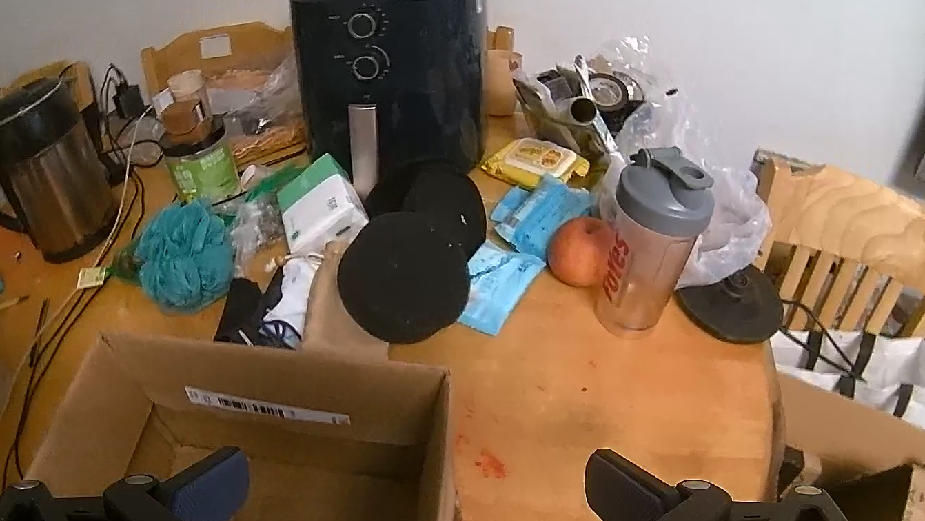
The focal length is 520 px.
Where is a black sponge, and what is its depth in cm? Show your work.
Position in the image: (404, 282)
Edges: (358, 235), (448, 325)
Span in the image = sqrt((448 - 358)**2 + (325 - 235)**2) = 127 px
Real span ~ 12.3 cm
Distance from the camera = focal length * real span / span in the image = 520 * 12.3 / 127 = 50.4 cm
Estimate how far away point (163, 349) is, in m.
0.33
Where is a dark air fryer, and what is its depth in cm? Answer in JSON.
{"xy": [389, 58], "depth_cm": 55.5}
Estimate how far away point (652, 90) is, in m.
0.66
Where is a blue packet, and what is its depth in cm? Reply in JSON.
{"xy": [504, 276], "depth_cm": 56.7}
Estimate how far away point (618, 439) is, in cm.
44.7
